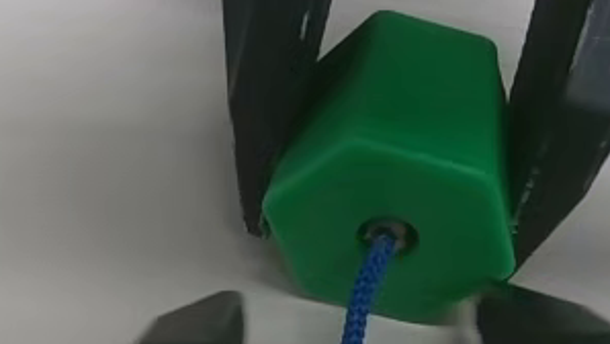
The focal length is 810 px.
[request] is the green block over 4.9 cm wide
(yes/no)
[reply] no
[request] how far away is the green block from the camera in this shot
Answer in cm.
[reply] 8.8 cm
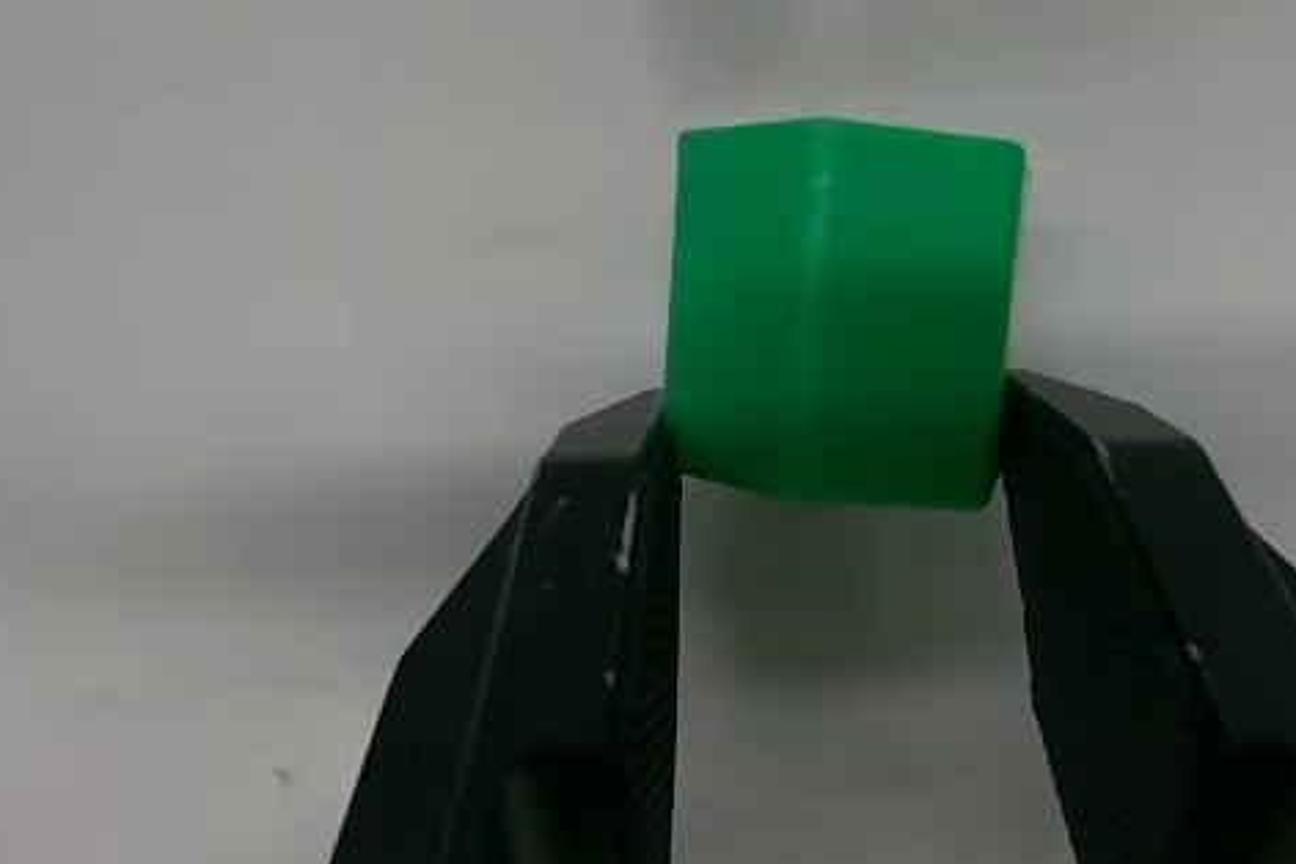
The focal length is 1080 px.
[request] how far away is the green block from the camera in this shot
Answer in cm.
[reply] 8.3 cm
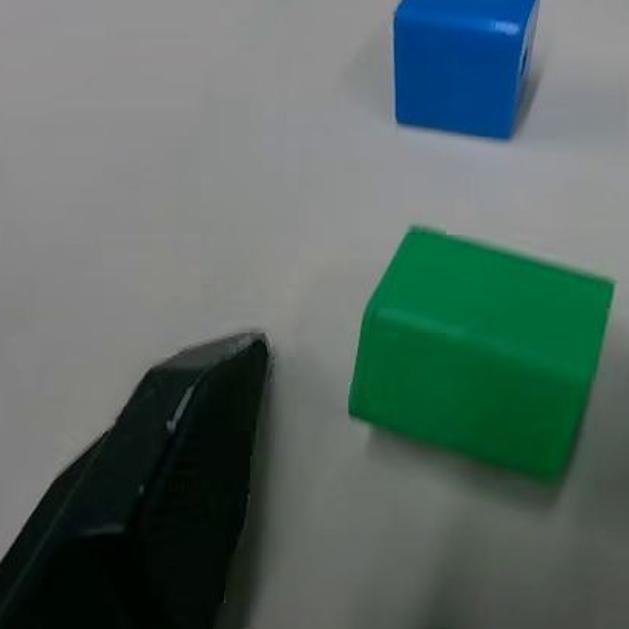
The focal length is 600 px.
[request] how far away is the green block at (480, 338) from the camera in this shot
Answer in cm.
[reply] 7.6 cm
